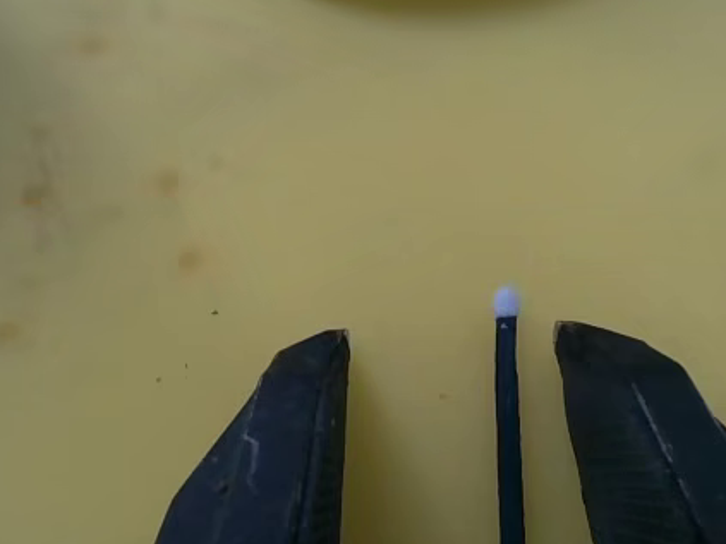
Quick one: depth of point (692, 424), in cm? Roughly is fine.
7 centimeters.
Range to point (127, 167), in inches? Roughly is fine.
5 inches.
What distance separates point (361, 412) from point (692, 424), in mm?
47 millimeters.
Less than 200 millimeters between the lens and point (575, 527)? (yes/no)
Yes.
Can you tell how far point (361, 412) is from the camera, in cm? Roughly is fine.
10 centimeters.
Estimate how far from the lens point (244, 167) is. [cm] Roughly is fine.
13 centimeters.
